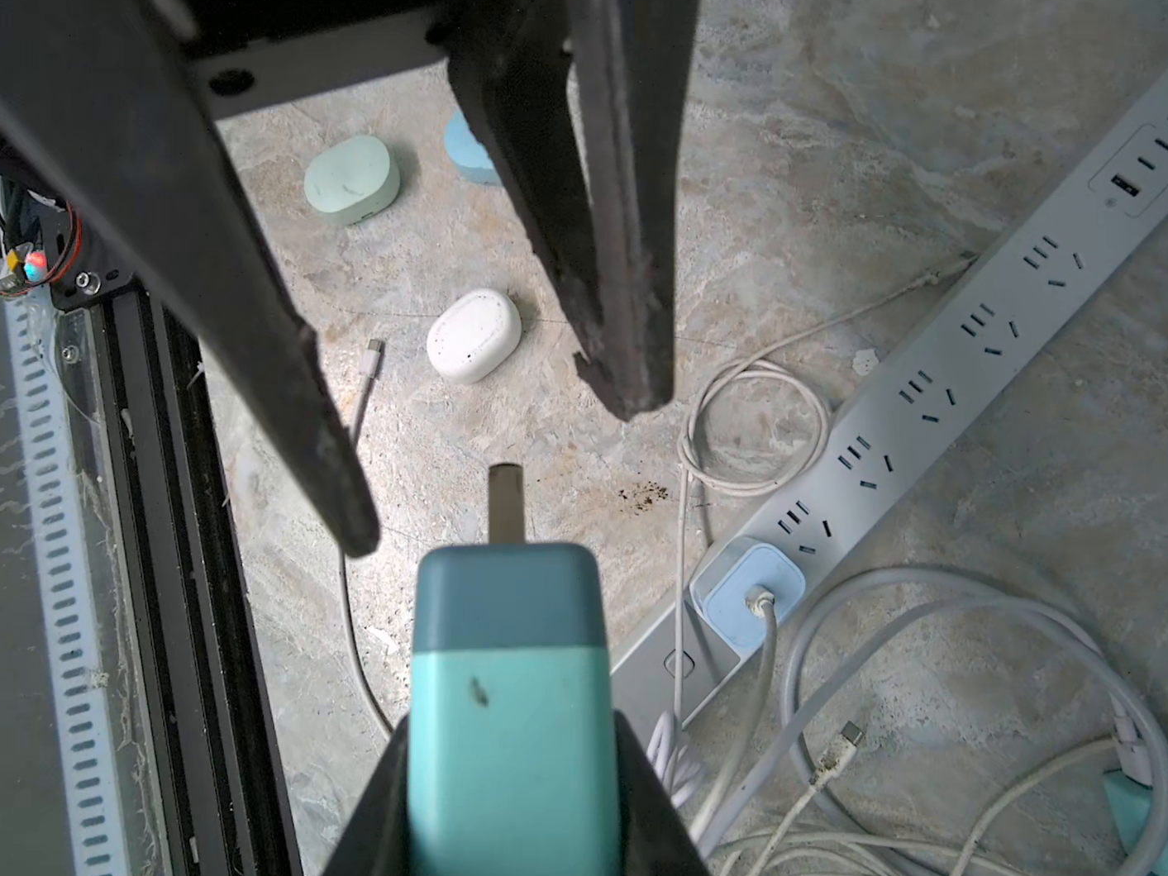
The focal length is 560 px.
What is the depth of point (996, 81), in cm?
31.7
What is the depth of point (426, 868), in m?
0.067
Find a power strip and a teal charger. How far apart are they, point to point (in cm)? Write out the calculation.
Power strip: at (1048, 263), depth ≈ 27.6 cm
Teal charger: at (514, 804), depth ≈ 6.8 cm
Difference in the image plane ≈ 29.3 cm
Depth difference = 27.6 − 6.8 = 20.8 cm
Total distance = √(difference in the image plane² + depth difference²) = √(29.3² + 20.8²) = 35.9 cm
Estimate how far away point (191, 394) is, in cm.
38.9
